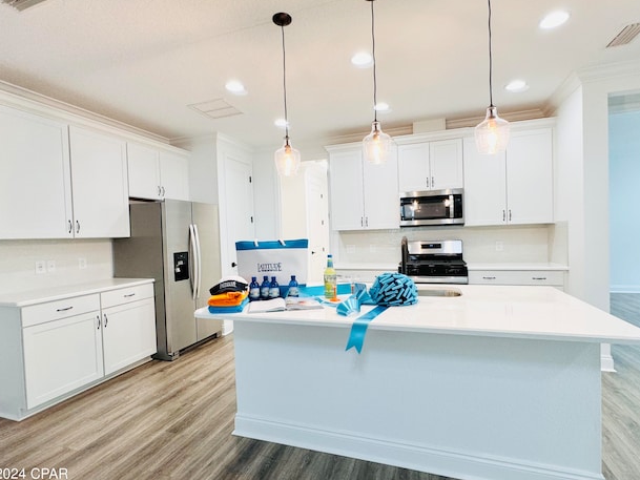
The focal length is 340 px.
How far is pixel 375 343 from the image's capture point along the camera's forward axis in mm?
1869

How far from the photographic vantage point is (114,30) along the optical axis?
2168mm

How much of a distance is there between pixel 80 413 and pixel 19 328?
763mm

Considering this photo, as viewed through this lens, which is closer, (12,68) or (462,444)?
(462,444)

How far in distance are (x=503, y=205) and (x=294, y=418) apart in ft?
10.4

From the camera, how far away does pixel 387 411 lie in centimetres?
185

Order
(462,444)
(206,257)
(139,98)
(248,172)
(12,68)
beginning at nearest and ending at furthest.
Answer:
(462,444), (12,68), (139,98), (206,257), (248,172)

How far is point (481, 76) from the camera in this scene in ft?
9.73

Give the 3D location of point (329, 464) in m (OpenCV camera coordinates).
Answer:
(0.05, 1.25, 1.85)

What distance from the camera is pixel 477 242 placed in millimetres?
4108

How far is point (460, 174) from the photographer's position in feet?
12.7

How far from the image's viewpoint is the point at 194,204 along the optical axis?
390 cm

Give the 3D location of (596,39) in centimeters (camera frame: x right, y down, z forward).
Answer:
(199, -144, 246)

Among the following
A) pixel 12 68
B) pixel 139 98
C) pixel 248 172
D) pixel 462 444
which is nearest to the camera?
pixel 462 444

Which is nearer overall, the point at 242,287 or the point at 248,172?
the point at 242,287

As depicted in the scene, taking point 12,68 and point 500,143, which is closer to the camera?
point 500,143

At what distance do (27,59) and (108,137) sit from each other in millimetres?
982

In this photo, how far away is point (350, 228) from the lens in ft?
14.1

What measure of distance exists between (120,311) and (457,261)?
144 inches

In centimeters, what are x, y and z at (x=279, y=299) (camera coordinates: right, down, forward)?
(-26, 38, 212)

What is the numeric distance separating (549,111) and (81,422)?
5.24 m

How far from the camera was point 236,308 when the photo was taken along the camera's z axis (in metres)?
1.87

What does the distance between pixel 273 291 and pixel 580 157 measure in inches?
117
